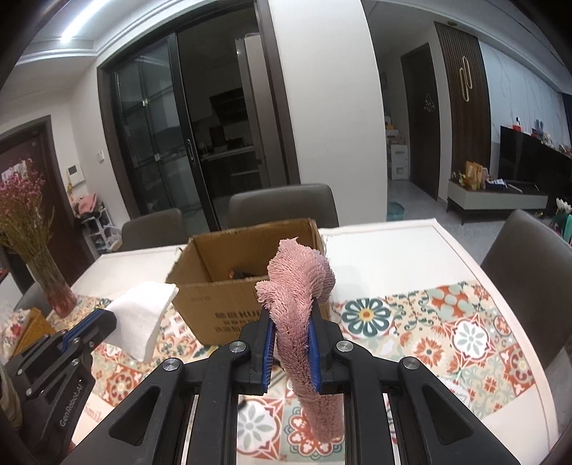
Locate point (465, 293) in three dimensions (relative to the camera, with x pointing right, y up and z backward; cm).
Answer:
(36.6, -9.7, -34.3)

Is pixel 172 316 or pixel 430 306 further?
pixel 172 316

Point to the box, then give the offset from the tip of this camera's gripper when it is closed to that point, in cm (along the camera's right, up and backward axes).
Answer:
(229, 315), offset (-8.8, -6.3, -17.2)

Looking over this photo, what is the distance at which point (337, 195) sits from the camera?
4.748 feet

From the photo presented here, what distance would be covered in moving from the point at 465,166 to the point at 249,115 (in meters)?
2.35

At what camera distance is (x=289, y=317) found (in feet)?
0.33

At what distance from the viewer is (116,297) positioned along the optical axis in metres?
0.52

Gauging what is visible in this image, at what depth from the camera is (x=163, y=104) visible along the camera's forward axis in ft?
4.02

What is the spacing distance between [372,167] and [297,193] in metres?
0.87

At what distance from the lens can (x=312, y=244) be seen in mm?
399

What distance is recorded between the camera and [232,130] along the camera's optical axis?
127.66 inches

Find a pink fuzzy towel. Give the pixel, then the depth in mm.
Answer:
(297,286), 112 mm

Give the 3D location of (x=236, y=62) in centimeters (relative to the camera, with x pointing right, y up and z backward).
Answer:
(-82.5, 285.0, -245.2)

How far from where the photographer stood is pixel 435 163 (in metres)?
2.25

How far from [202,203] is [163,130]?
69.9 cm

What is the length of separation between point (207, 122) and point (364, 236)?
358.8 cm

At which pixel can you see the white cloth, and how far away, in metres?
(143, 318), 0.143 metres

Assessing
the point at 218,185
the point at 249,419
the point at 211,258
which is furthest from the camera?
the point at 218,185

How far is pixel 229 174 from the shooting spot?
3337mm

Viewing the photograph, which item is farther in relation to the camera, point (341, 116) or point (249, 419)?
point (341, 116)
